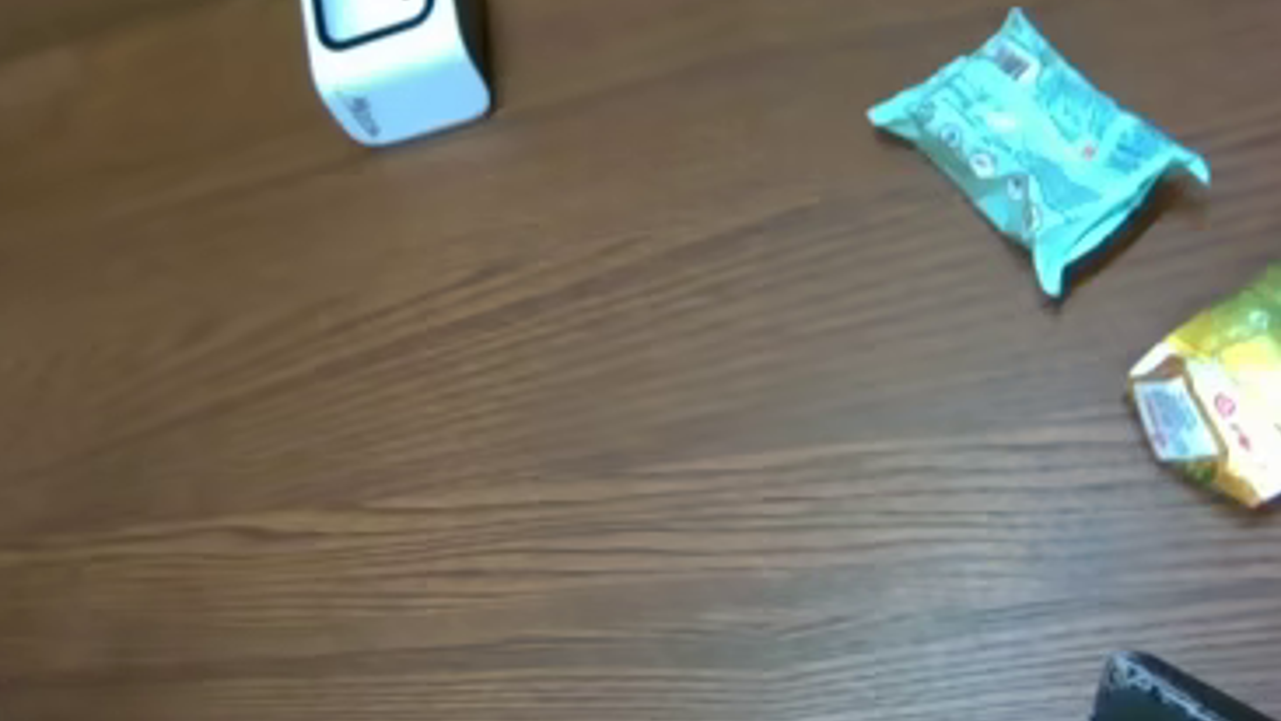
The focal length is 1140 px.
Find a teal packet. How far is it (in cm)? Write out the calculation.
Position in the image: (1055, 159)
Opposite edges: (982, 204), (1093, 88)
Span in the image = √((1093 − 982)² + (204 − 88)²) = 161 px
True span ≈ 6.8 cm
Distance = focal length × true span / span in the image = 1140 × 6.8 / 161 = 48.1 cm
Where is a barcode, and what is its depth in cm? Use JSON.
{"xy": [1181, 435], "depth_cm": 41.6}
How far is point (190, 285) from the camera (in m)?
0.682
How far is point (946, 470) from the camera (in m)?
0.469
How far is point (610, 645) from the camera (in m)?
0.493
